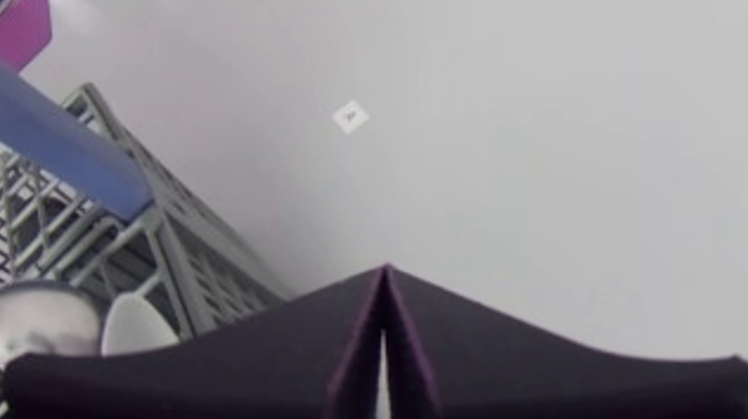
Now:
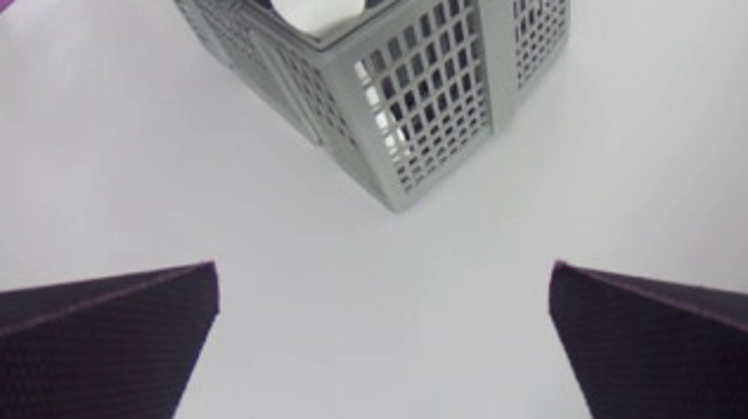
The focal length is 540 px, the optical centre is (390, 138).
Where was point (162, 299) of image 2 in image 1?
on the gripper
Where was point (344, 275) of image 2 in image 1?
out of view
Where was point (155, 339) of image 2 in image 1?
on the gripper
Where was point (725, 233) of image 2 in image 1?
out of view
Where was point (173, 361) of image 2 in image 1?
on the gripper
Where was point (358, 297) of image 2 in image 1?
out of view
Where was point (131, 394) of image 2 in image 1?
on the gripper
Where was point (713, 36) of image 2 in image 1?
out of view
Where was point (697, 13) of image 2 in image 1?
out of view
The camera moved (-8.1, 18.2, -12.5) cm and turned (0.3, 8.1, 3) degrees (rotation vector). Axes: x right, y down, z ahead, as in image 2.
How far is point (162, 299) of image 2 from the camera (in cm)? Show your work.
Match in image 1: it moves with the camera, so can't triangulate
Depth ~ 7.8 cm
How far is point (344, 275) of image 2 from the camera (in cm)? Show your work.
Match in image 1: out of view, so can't triangulate
Depth ~ 24.9 cm
